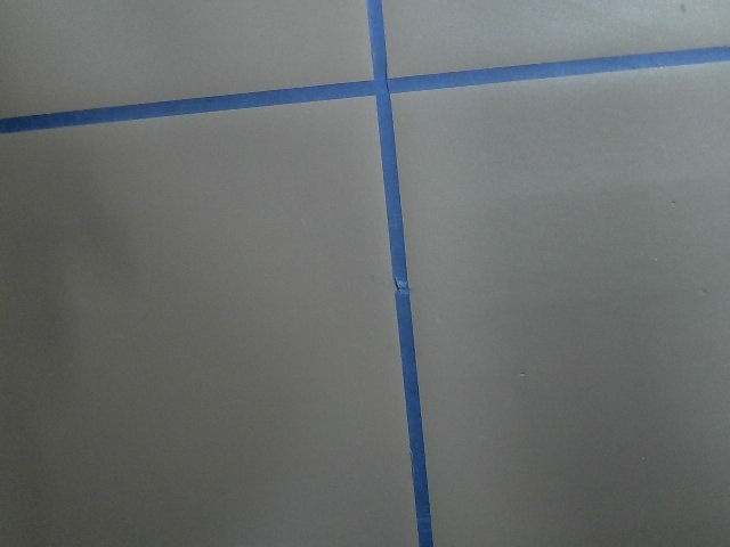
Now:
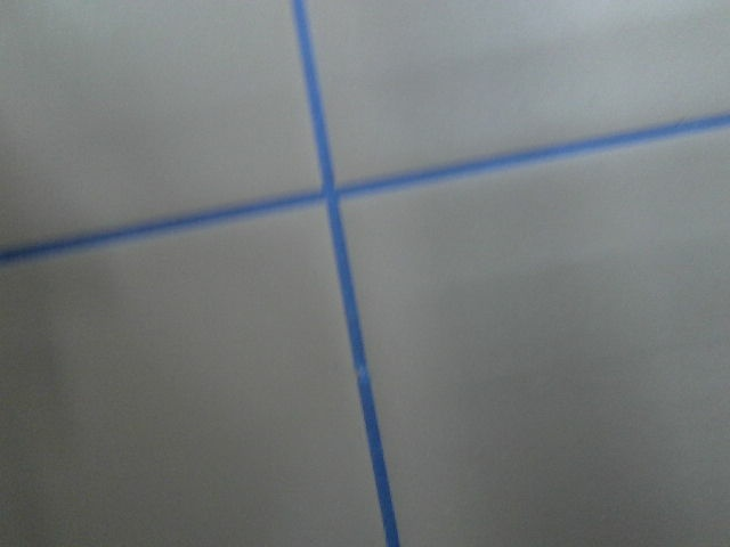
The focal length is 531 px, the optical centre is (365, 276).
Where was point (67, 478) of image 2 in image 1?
[66, 377]
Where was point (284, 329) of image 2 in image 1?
[318, 232]
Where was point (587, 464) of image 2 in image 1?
[632, 400]
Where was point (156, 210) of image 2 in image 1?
[182, 83]
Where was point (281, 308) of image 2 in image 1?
[316, 207]
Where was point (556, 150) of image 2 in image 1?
[636, 56]
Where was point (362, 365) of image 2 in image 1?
[401, 277]
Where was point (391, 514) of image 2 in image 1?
[420, 439]
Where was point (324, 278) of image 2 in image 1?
[367, 178]
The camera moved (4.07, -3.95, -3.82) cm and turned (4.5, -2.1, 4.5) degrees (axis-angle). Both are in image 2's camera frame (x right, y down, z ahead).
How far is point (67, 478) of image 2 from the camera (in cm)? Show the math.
Same point in image 1: (66, 377)
Lens distortion: small
Without the rotation = (66, 377) rotated by (-4.5, 2.1, -4.5) degrees = (96, 441)
Shift in y = 441 - 478 = -37 px
Pixels from centre = 441 - 276 = 165 px
Depth = (focal length × move down - pixels from centre × move ahead) / shift = (531 × (-3.95) - 165 × (-3.82)) / (-37) = (-2097.45 - (-630.3)) / (-37) = -1467.15 / (-37) = 39.7 cm
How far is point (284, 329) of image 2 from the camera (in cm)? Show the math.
Same point in image 1: (318, 232)
Lens distortion: small
Without the rotation = (318, 232) rotated by (-4.5, 2.1, -4.5) degrees = (336, 277)
Shift in x = 336 - 284 = 52 px
Pixels from centre = 336 - 365 = -29 px
Depth = (focal length × move right - pixels from centre × move ahead) / shift = (531 × 4.07 - (-29) × (-3.82)) / 52 = (2161.17 - 110.78) / 52 = 2050.39 / 52 = 39.4 cm
